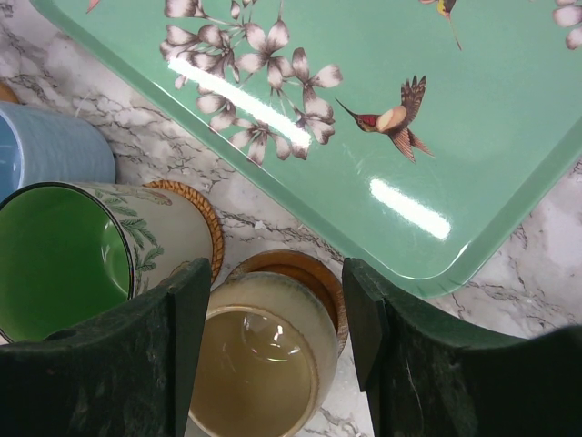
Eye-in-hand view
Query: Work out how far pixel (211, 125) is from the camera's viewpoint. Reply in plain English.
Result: From the lens, pixel (211, 125) is about 29.5 cm away.
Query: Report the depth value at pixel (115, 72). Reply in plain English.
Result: Pixel (115, 72) sits 29.9 cm from the camera.
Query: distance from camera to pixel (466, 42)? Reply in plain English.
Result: The camera sees pixel (466, 42) at a depth of 26.0 cm.
